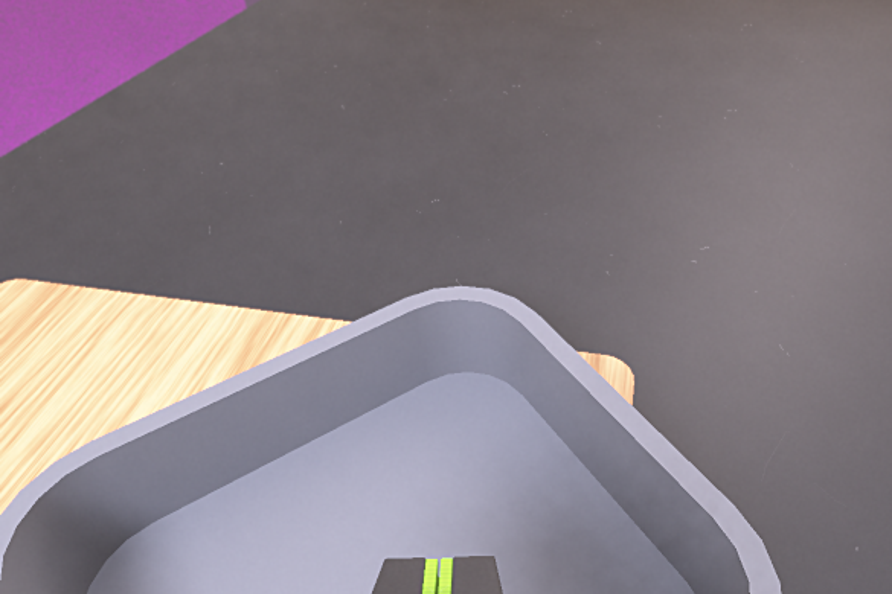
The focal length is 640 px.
Using the gripper's own axes, the move from the fingertips to the surface at (511, 332) is 0.021 m right, 0.014 m up and 0.124 m forward.
Using the gripper's own axes, the move from the fingertips to the surface at (546, 78) is 0.063 m right, 0.123 m up and 0.412 m forward.
Relative to the gripper, the tray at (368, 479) is on the left.
For the fingertips to be even with the tray, the arm must advance 0.104 m.
The side of the gripper that the surface at (6, 480) is on is the left.
The forward offset of the surface at (6, 480) from the gripper's fingertips along the tool axis is 0.117 m.
